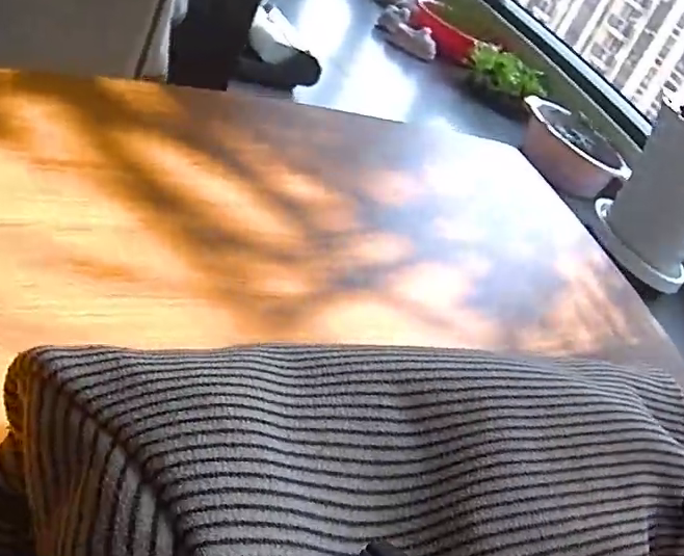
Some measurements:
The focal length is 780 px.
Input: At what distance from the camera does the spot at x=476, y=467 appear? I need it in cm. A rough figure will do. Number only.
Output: 19
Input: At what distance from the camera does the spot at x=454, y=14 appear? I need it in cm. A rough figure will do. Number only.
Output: 277
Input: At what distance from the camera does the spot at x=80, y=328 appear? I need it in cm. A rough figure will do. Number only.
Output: 25
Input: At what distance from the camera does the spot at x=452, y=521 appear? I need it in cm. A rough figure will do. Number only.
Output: 17
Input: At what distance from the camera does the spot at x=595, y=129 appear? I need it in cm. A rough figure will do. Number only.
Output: 235
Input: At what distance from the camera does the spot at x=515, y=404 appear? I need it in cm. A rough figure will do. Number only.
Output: 21
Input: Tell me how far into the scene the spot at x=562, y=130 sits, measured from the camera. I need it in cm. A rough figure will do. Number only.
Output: 216
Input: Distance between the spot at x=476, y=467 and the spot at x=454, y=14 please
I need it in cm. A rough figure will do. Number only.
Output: 281
